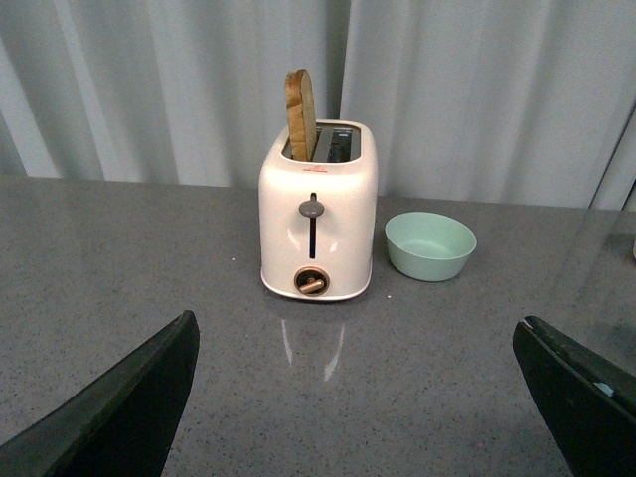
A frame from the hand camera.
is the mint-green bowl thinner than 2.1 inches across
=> no
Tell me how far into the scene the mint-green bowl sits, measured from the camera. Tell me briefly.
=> Roughly 22.9 inches from the viewpoint.
